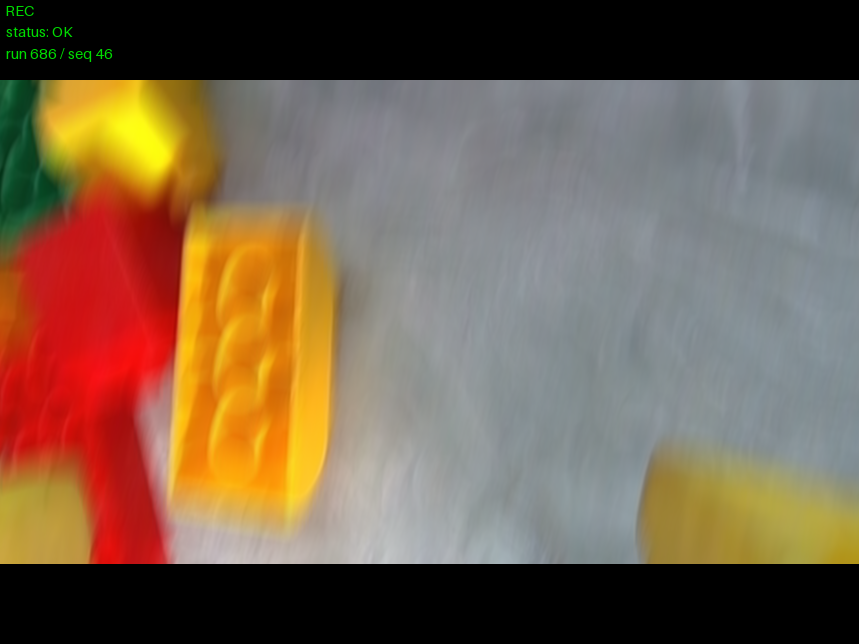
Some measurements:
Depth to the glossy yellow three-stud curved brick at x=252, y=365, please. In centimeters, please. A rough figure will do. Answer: 16 centimeters.
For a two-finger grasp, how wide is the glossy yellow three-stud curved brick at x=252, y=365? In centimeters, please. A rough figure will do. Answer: 4 centimeters.
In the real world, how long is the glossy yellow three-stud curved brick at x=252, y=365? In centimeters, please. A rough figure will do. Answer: 6 centimeters.
